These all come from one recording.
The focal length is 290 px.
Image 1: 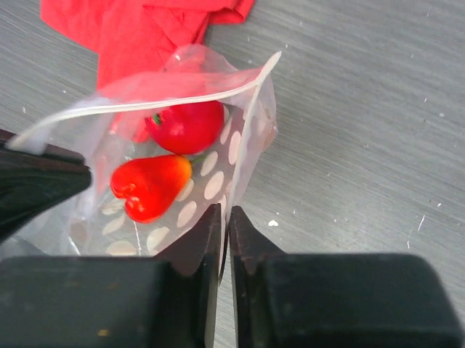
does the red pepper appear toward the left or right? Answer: left
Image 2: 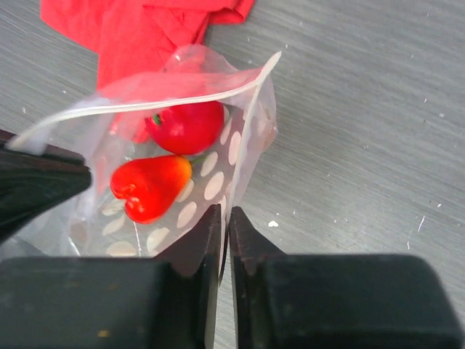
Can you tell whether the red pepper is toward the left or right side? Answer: left
